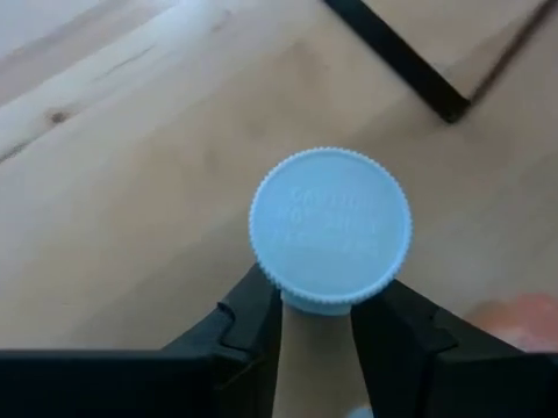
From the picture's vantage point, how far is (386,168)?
127 millimetres

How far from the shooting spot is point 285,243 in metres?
0.066

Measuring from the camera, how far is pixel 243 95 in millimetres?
138

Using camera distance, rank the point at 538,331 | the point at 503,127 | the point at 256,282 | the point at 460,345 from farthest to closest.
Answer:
the point at 503,127, the point at 538,331, the point at 256,282, the point at 460,345

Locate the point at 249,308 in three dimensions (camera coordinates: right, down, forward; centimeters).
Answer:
(-0.6, 1.9, 7.3)

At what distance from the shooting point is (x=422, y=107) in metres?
0.132

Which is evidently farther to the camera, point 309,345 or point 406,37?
point 406,37

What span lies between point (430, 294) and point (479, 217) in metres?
0.030

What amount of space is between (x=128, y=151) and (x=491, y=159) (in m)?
0.126

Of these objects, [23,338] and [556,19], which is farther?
[556,19]

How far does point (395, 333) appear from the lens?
0.071m

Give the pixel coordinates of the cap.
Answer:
(315, 307)

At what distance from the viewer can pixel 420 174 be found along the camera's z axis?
12.6 cm

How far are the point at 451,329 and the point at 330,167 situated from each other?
0.036 meters

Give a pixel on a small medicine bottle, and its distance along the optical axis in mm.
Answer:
(328, 228), 67 mm

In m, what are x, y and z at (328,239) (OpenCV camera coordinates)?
(0.009, 0.005, 0.066)

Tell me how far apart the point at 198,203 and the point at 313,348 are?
0.059m

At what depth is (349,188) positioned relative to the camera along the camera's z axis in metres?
0.069

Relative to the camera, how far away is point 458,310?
0.112m
